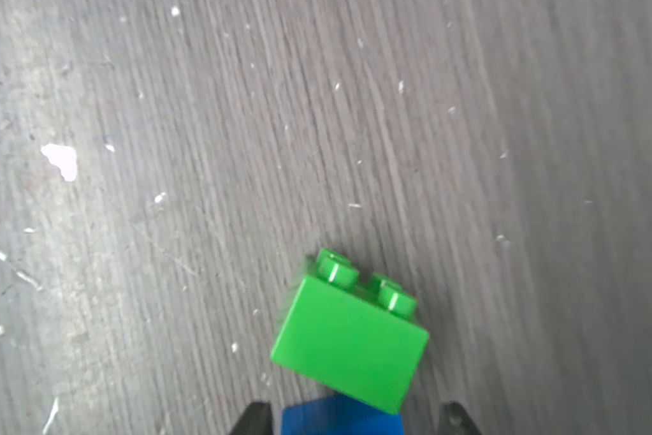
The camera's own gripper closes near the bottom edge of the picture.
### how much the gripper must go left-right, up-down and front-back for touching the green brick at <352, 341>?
Shift 5 millimetres left, 14 millimetres up and 9 millimetres forward.

